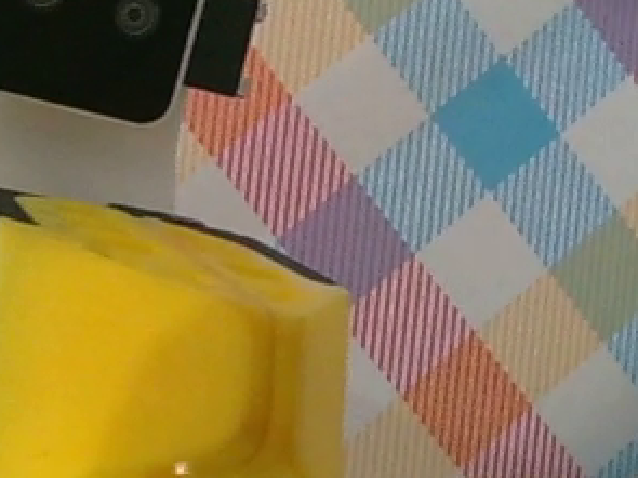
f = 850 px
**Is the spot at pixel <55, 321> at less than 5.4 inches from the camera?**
yes

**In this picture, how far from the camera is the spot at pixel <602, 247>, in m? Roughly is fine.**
~0.78 meters

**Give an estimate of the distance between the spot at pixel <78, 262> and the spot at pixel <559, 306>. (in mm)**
~728 millimeters

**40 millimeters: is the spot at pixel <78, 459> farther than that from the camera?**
yes

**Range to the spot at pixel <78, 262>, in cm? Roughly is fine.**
~9 centimeters

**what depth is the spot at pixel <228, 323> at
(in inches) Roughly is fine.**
~3 inches

